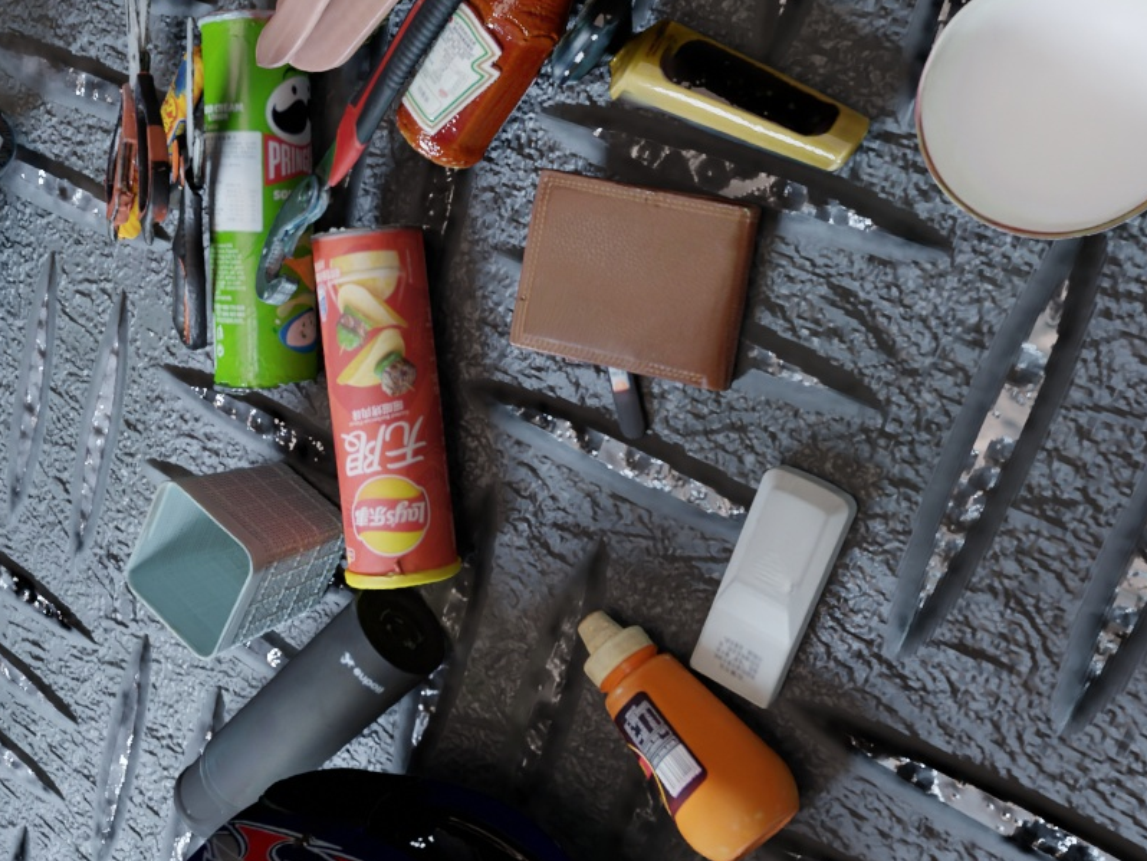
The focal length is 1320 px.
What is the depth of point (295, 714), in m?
0.851
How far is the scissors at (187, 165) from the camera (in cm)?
82.6
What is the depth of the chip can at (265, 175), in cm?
84.3
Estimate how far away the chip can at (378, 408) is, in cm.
80.2
